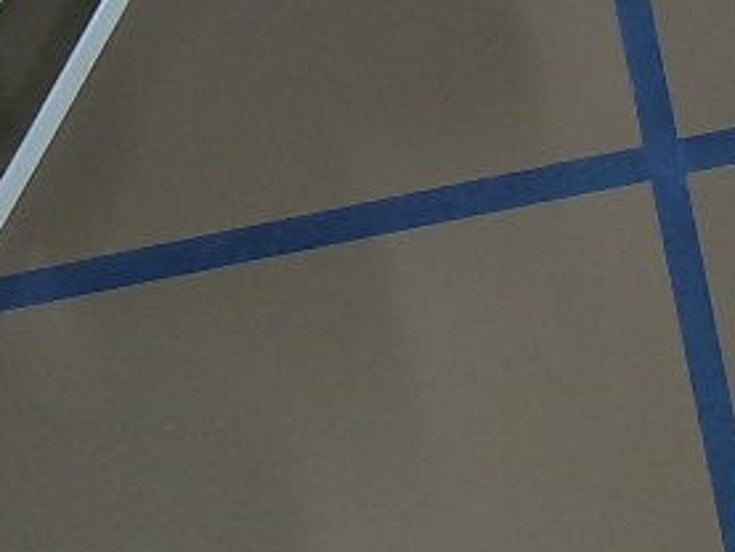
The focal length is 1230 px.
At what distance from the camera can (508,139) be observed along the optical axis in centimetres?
34.1

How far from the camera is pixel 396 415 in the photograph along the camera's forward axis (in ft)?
1.130

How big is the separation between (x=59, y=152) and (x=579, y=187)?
147 mm

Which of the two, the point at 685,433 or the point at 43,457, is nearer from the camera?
the point at 685,433

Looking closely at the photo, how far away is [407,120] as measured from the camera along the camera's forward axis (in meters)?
0.344

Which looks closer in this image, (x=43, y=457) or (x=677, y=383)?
(x=677, y=383)

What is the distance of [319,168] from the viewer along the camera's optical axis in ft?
1.141

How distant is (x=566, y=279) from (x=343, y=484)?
0.277 ft

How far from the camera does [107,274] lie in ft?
1.164

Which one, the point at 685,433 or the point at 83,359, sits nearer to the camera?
the point at 685,433

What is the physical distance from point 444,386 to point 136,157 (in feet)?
0.354

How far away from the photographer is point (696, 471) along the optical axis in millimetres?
334

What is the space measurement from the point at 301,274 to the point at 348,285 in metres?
0.014

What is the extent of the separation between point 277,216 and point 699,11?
5.11 inches

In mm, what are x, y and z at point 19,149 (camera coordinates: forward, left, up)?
(356, 97, 36)

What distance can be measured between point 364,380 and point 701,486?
9.7cm

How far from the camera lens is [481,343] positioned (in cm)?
34.1

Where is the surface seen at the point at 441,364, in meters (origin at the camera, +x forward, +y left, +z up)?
(0.343, -0.021, -0.025)

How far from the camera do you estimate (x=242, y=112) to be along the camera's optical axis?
35.0 centimetres

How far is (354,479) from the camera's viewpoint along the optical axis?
1.135ft

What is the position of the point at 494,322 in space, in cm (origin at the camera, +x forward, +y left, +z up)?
(34.1, -3.5, -1.3)
